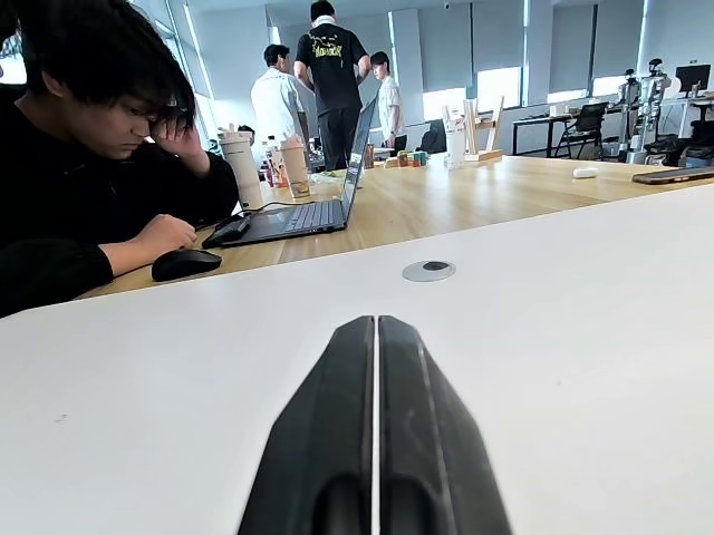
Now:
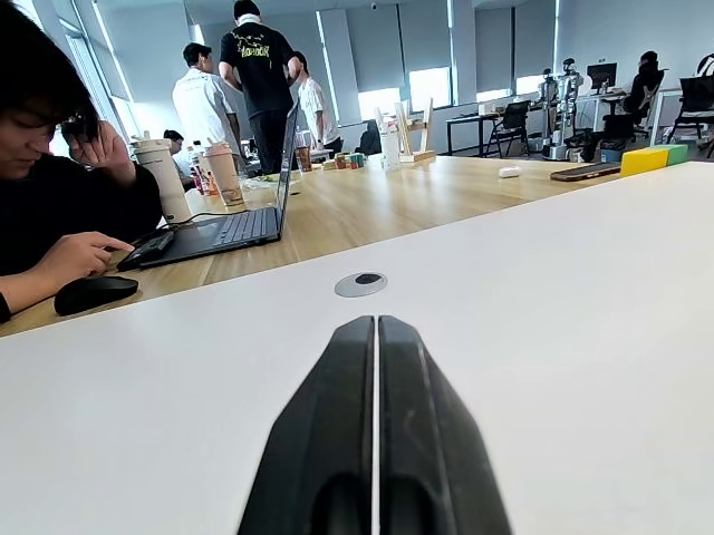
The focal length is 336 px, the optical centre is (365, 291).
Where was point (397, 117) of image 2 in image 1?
[465, 115]
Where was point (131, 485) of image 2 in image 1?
[228, 416]
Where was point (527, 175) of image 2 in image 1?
[604, 176]
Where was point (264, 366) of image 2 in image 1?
hidden
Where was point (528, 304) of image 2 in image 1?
[604, 300]
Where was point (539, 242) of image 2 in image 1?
[618, 242]
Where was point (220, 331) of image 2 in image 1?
[296, 302]
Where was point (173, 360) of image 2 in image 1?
[257, 322]
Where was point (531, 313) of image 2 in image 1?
[608, 308]
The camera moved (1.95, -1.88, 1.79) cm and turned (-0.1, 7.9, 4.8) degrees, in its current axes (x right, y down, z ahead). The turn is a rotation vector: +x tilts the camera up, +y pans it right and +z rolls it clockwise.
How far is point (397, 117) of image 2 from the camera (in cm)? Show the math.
Same point in image 1: (465, 115)
Lens distortion: small
Without the rotation = (465, 115) rotated by (0.1, -7.9, -4.8) degrees = (402, 113)
Disparity in x = 402 − 397 = 5 px, too small to triangulate
Estimated depth ≈ 128.2 cm
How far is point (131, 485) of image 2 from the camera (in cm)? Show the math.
Same point in image 1: (228, 416)
Lens distortion: small
Without the rotation = (228, 416) rotated by (0.1, -7.9, -4.8) degrees = (183, 438)
Disparity in x = 183 − 131 = 52 px
Pixels from centre = 183 − 365 = -182 px
Depth = (focal length × move right − pixels from centre × move ahead) ÷ disparity = (336 × 1.95 − (-182) × 1.79) ÷ 52 = (655.2 − (-325.78)) ÷ 52 = 980.98 ÷ 52 = 18.9 cm
